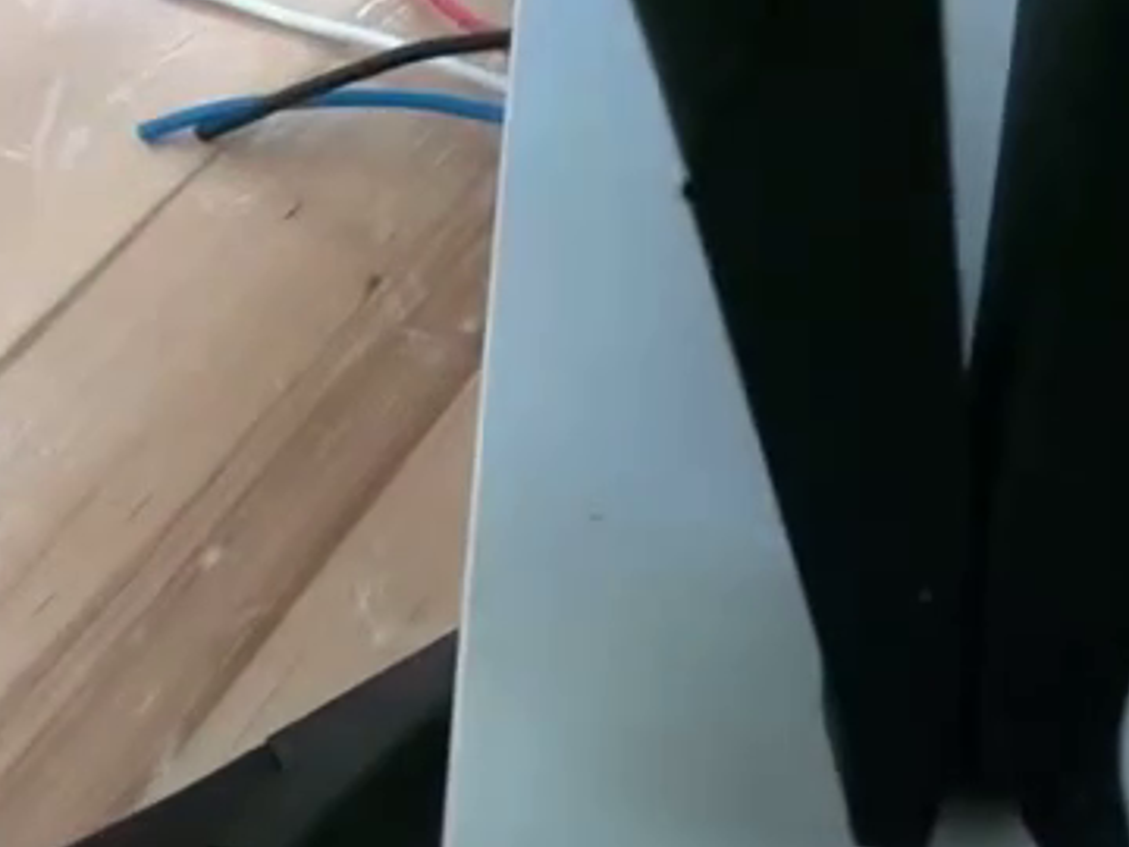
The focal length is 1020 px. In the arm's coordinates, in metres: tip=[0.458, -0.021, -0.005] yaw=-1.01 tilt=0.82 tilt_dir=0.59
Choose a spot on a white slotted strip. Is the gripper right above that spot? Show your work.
White slotted strip: pixel (647, 547)
Where the gripper would land: (811, 664)
Offset right in the picture: about -0.014 m
Offset up in the picture: about -0.002 m
Picture right, in the arm's axes = (cos(yaw), sin(yaw)) = (cos(-1.01), sin(-1.01)) = (0.532, -0.847)
Picture up, in the arm's axes = (-sin(yaw), cos(yaw)) = (0.847, 0.532)
Move = offset right * picture right + offset up * picture up = -0.014 * (0.532, -0.847) + (-0.002) * (0.847, 0.532) = (-0.009, 0.011) m
New position = tip + move = (0.458, -0.021) + (-0.009, 0.011) = (0.449, -0.010) m
Distance to move = sqrt((-0.009)^2 + 0.011^2) = 0.014 m
Lined up (within 0.02 m)? 0.014 < 0.02, so yes
